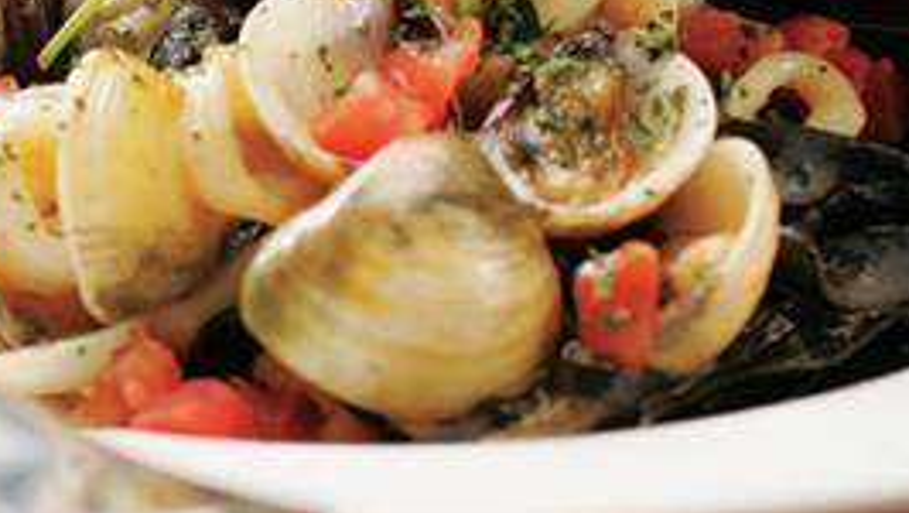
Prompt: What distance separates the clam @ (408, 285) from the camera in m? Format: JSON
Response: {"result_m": 0.433}

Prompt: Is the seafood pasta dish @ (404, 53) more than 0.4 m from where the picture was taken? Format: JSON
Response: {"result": true}

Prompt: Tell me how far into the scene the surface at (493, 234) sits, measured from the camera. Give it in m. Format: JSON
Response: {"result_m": 0.441}

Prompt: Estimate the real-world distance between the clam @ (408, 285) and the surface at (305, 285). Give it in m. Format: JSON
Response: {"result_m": 0.011}

